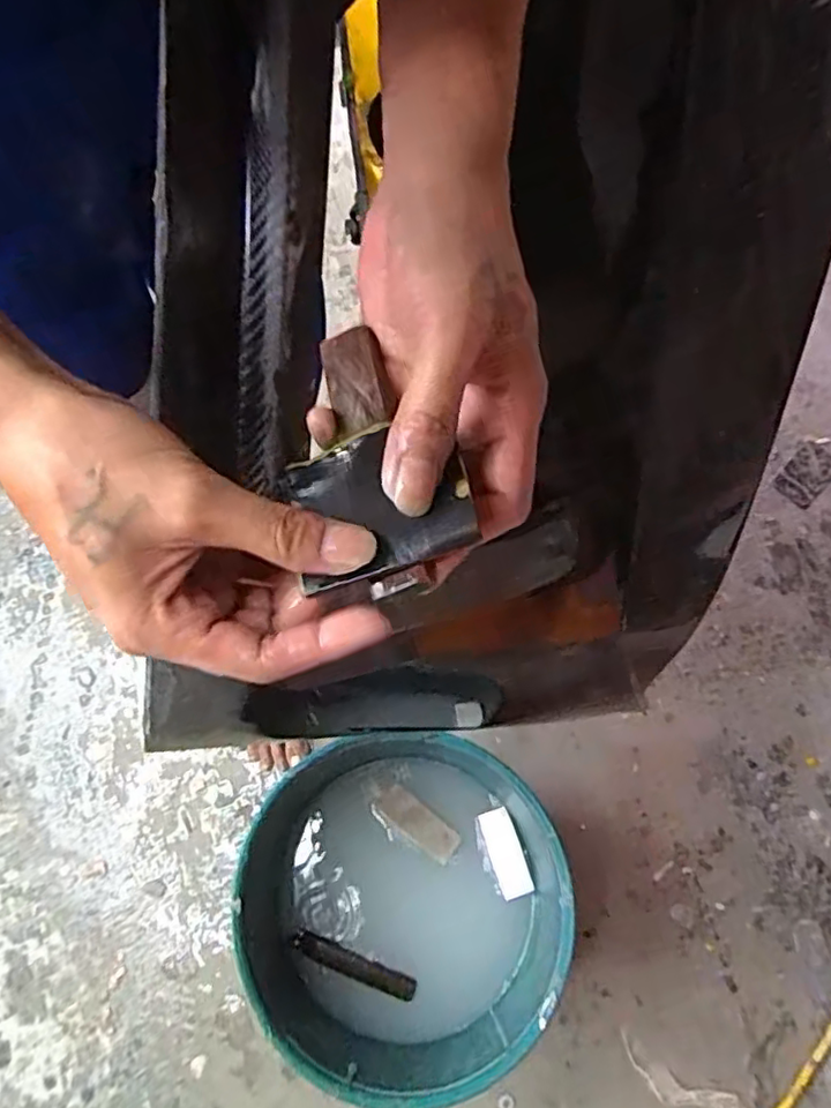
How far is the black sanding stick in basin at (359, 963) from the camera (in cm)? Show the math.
Endpoints: (291, 937), (415, 995)
Actual size ≈ 14.3 cm
Apparent size = √((415 − 291)² + (995 − 937)²) = 137 px
Focal length ≈ 690 px
Depth = focal length × actual size / apparent size = 690 × 14.3 / 137 = 72.0 cm
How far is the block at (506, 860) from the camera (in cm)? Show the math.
Endpoints: (487, 811), (519, 899)
Actual size ≈ 10.2 cm
Apparent size = √((519 − 487)² + (899 − 811)²) = 94 px
Depth = focal length × actual size / apparent size = 690 × 10.2 / 94 = 74.9 cm
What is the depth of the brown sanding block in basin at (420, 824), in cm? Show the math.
Endpoints: (373, 790), (453, 858)
Actual size ≈ 11.6 cm
Apparent size = √((453 − 373)² + (858 − 790)²) = 105 px
Depth = focal length × actual size / apparent size = 690 × 11.6 / 105 = 76.2 cm
